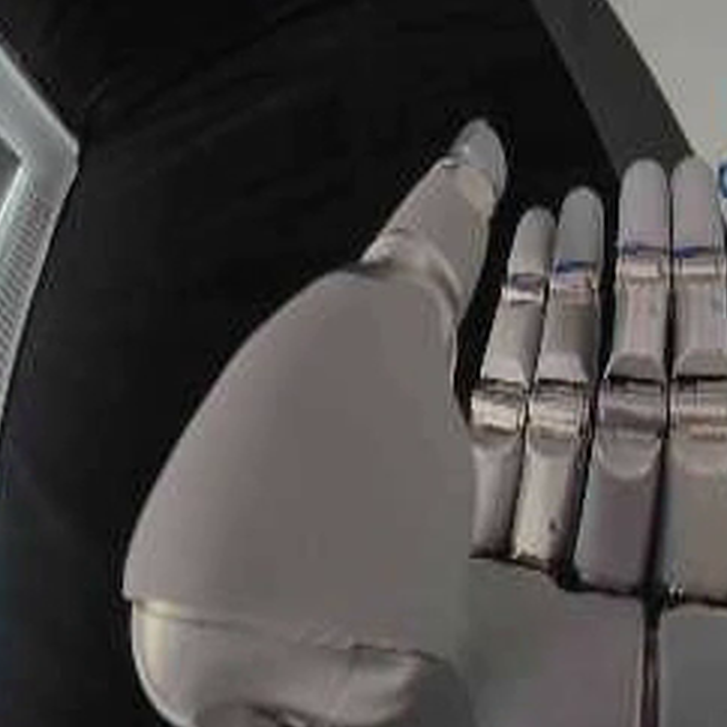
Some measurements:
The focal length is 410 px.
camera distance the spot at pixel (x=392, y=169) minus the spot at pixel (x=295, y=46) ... -24.4 cm
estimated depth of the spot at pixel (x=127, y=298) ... 105.4 cm
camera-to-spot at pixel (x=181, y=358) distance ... 91.1 cm
